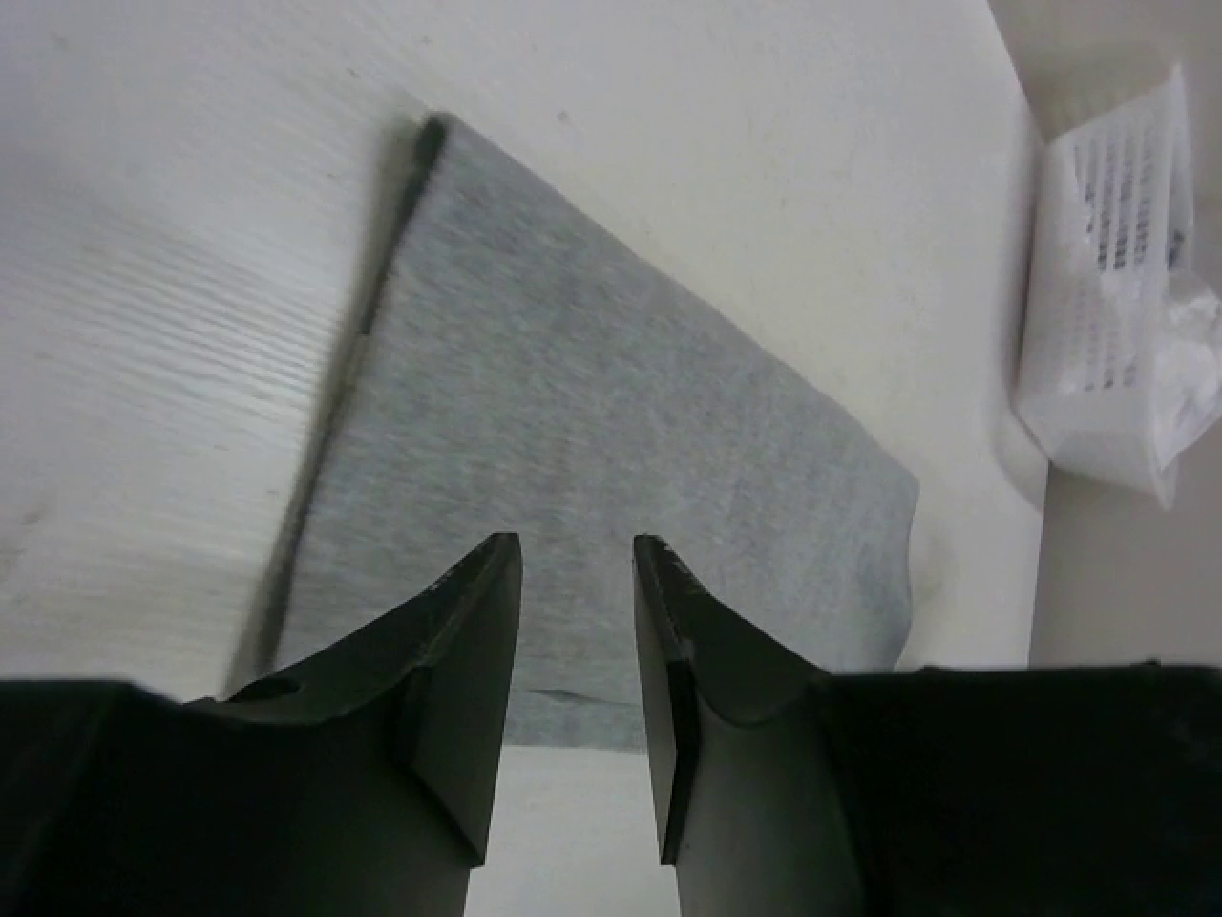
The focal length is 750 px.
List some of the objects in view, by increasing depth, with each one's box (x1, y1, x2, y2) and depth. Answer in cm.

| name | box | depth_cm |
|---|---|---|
| gray cloth | [279, 122, 916, 749] | 24.3 |
| white plastic basket | [1016, 69, 1193, 506] | 63.3 |

